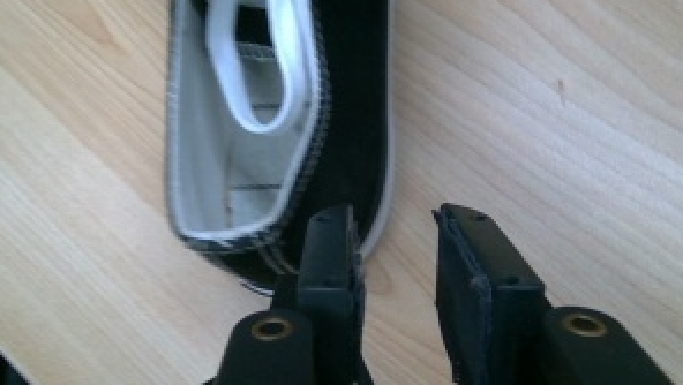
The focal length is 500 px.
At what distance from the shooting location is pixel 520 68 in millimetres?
194

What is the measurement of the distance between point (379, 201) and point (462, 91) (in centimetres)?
6.5

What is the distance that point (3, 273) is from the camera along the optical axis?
20.2 cm

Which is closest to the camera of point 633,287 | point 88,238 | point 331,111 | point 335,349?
point 335,349

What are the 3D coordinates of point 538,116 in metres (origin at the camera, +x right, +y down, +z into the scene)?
(0.075, -0.029, 0.190)

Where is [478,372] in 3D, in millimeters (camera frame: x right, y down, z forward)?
(21, 28, 76)

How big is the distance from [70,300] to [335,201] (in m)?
0.12

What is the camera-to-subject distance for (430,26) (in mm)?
201

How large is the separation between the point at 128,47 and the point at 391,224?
0.13m

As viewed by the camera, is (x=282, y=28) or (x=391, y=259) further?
(x=391, y=259)

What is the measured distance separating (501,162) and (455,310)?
112 millimetres

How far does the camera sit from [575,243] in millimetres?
181

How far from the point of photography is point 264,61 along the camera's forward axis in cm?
16.0

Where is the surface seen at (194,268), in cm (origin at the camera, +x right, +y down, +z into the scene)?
(-5.6, 2.9, 19.4)

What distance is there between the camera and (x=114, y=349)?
191mm

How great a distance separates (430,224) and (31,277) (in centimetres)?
15.9

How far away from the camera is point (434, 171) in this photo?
191 millimetres

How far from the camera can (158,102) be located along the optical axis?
208 millimetres

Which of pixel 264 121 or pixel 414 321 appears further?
pixel 414 321

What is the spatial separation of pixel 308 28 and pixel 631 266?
140 mm

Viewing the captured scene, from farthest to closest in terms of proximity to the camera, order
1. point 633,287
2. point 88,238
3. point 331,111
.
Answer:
1. point 88,238
2. point 633,287
3. point 331,111

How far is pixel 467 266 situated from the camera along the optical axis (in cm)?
8.3
